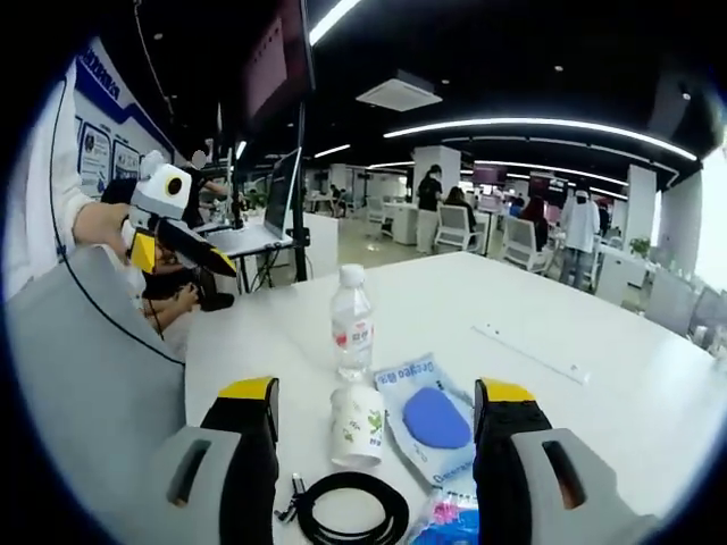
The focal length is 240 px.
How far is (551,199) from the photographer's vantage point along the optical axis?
2.457m

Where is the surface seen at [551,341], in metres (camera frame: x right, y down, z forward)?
(0.408, 0.150, 0.426)

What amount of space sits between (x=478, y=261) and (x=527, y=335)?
60.5cm

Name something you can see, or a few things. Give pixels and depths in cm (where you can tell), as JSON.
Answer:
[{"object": "small blue packet", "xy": [449, 520]}, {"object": "white table", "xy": [591, 409]}, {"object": "clear water bottle", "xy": [352, 324]}, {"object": "thin white strip", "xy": [532, 350], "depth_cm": 40.6}, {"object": "stand", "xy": [301, 250]}, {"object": "coiled black cable", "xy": [347, 511]}]

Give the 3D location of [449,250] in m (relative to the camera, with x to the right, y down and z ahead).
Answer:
(0.985, -0.340, 3.025)

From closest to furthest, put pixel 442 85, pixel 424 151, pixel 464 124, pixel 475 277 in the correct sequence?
pixel 475 277, pixel 442 85, pixel 464 124, pixel 424 151

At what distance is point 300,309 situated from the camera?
56.5 cm

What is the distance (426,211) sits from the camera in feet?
11.771

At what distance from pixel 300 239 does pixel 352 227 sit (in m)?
4.697

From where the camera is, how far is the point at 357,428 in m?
0.208

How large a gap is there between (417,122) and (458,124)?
35.91 inches

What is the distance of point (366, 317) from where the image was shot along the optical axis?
1.069ft

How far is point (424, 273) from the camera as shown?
0.844 m

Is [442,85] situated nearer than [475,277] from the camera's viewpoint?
No

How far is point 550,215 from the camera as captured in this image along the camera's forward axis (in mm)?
2512

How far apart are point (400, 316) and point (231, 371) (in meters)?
0.382

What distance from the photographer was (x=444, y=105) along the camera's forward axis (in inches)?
129.14

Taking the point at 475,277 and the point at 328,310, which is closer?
the point at 328,310
